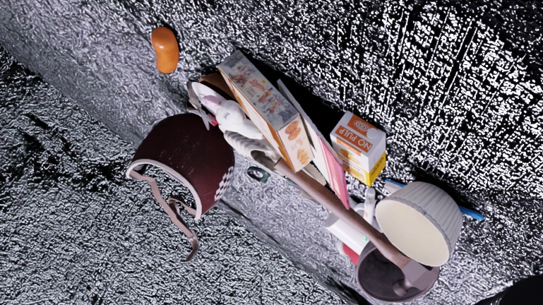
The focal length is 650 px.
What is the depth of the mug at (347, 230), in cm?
120.1
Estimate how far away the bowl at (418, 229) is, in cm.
86.8
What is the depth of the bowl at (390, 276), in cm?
115.1
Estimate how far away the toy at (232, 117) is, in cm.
107.1
